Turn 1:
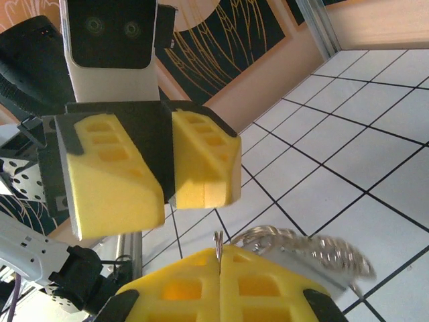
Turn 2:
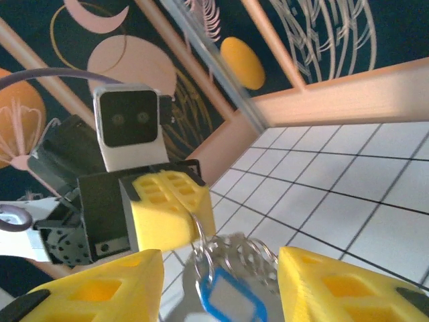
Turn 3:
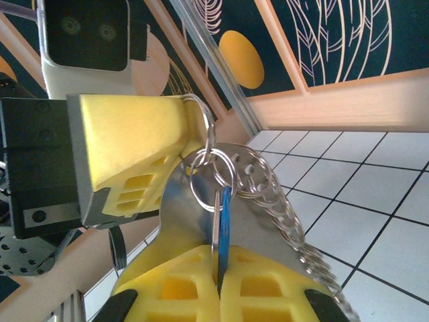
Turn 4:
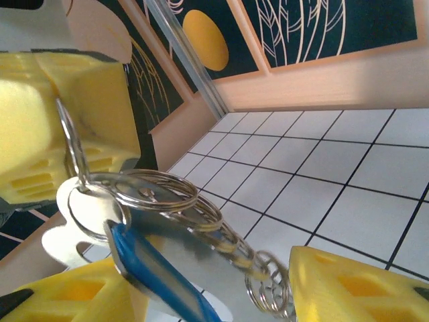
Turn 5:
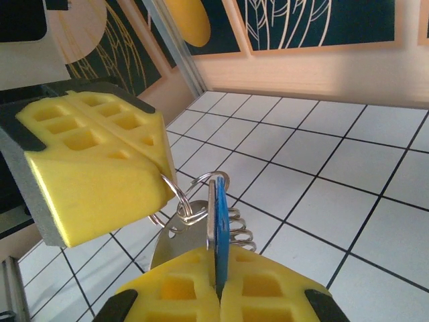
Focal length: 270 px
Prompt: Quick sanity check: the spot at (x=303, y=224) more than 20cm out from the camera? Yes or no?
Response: yes

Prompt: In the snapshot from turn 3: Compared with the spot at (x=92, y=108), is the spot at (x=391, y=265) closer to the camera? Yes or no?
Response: no

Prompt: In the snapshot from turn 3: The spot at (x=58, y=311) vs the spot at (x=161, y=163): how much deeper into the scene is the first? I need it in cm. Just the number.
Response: 58.1

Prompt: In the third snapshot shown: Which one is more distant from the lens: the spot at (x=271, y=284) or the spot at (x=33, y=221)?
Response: spot at (x=33, y=221)

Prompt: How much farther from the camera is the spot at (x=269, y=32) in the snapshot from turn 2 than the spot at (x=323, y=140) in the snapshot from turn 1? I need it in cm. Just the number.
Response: 14.9

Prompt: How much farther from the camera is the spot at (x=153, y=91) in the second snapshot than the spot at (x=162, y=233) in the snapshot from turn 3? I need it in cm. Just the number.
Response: 9.8

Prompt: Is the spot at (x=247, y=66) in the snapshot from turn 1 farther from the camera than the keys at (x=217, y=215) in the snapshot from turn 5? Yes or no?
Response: yes

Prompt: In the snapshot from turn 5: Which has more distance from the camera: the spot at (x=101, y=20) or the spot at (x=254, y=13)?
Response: spot at (x=101, y=20)

